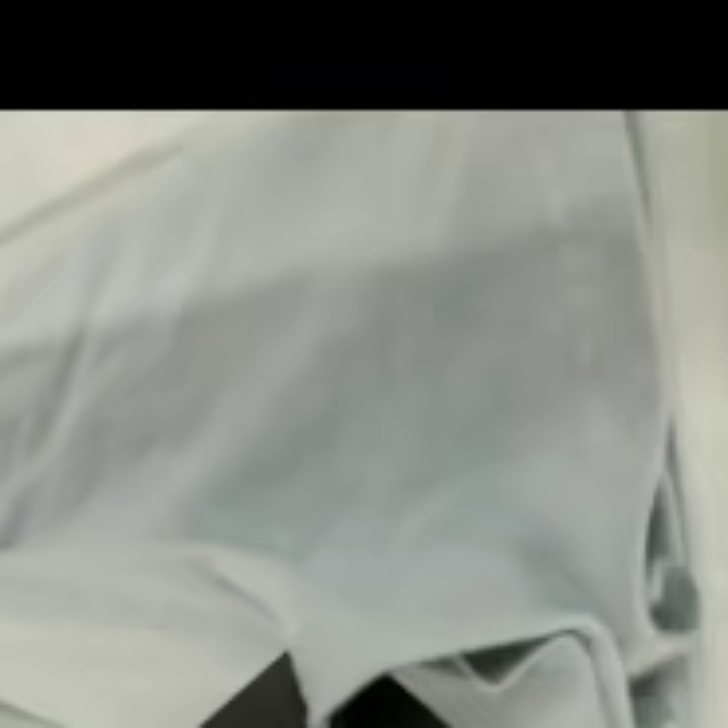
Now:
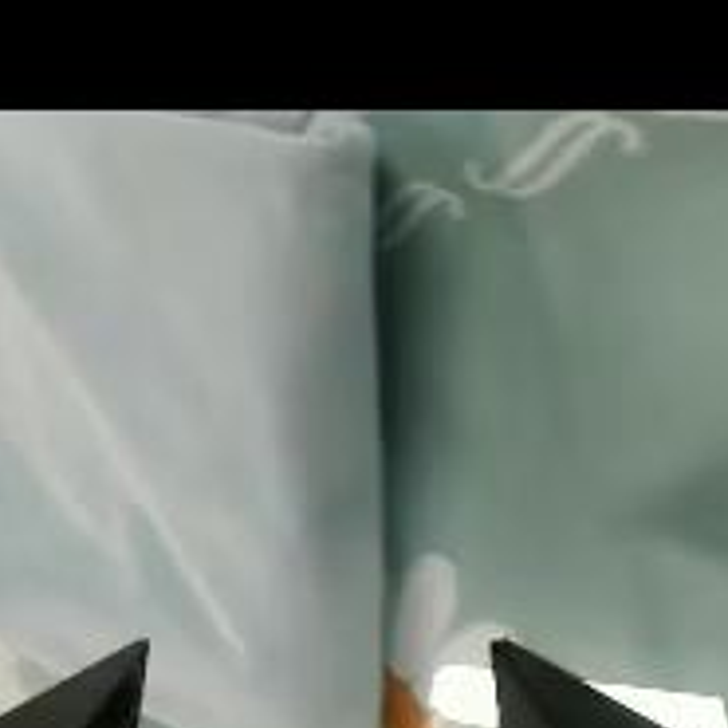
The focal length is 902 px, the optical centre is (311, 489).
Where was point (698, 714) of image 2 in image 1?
out of view
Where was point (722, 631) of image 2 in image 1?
out of view
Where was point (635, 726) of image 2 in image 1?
on the gripper
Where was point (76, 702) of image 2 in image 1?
on the gripper
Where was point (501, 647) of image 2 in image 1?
on the gripper
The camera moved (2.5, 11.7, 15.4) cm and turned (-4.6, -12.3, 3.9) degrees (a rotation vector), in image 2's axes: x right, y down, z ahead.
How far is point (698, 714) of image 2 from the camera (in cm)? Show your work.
Match in image 1: out of view, so can't triangulate
Estimated depth: about 16.9 cm
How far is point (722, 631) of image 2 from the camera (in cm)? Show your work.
Match in image 1: out of view, so can't triangulate
Estimated depth: about 15.8 cm
